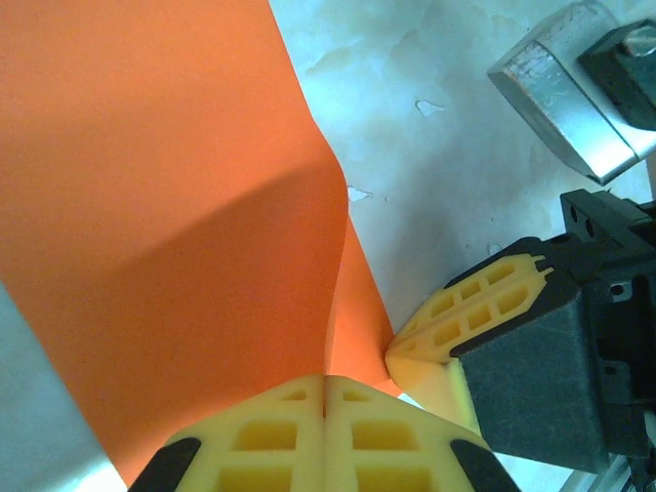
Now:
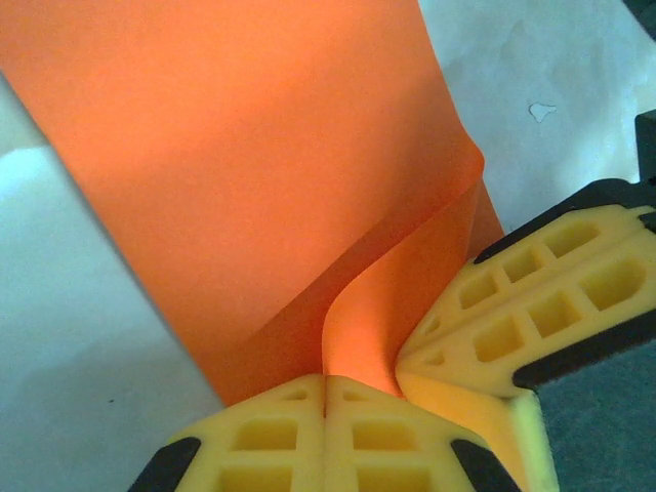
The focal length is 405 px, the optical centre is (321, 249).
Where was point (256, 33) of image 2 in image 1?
out of view
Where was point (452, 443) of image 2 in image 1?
on the gripper
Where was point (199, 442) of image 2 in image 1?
on the gripper
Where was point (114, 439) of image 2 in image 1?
out of view
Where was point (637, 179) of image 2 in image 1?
[529, 189]
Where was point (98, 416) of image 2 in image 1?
out of view
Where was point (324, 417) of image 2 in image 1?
on the gripper
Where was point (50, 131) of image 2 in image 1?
out of view
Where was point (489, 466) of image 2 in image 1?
on the gripper
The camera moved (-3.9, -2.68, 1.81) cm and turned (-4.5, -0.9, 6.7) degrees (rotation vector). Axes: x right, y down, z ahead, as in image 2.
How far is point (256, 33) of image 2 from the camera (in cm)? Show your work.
Same point in image 1: out of view, so can't triangulate
Estimated depth ~ 8.7 cm
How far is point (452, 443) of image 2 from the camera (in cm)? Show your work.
Same point in image 1: it moves with the camera, so can't triangulate
Estimated depth ~ 6.3 cm
